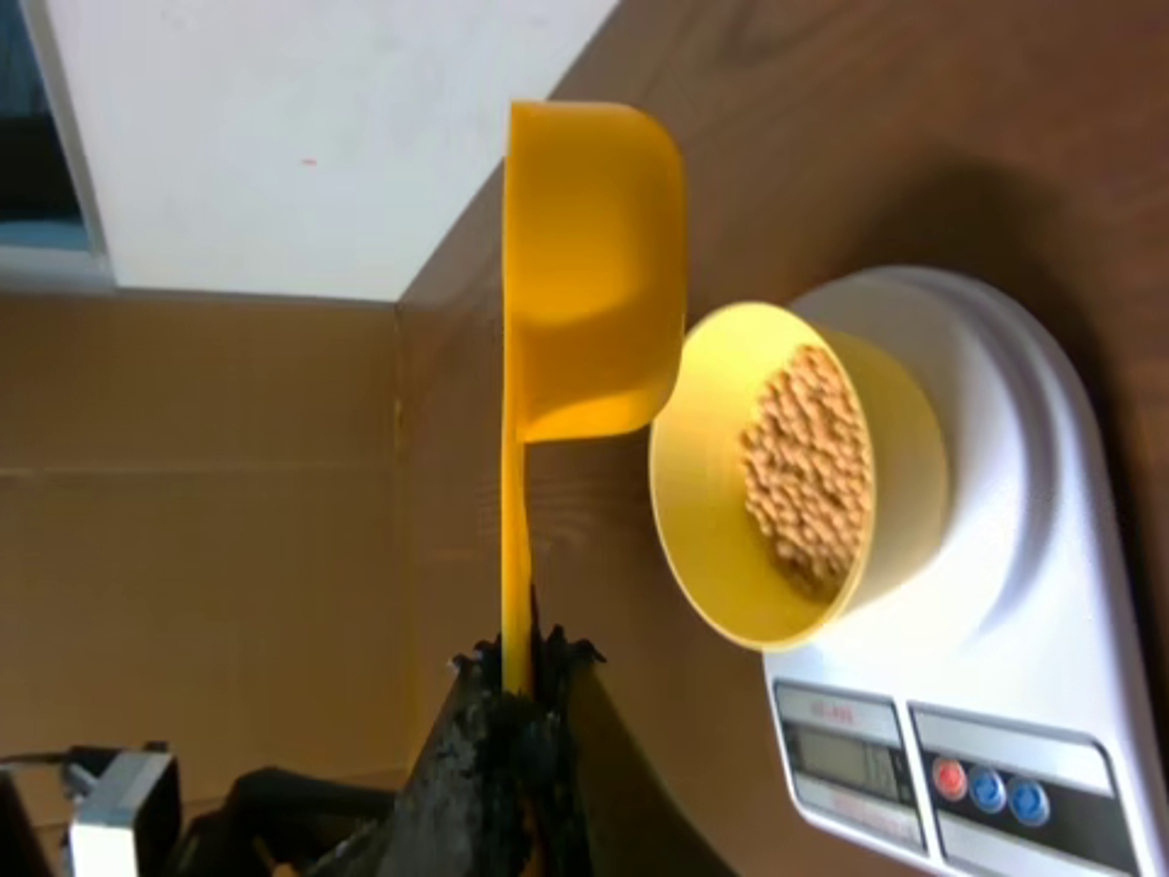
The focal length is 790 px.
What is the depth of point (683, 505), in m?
0.327
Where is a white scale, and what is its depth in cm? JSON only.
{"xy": [963, 702], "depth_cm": 26.4}
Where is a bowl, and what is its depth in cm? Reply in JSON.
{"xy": [741, 344], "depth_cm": 29.4}
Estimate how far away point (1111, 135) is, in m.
0.240
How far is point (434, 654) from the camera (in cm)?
91.4
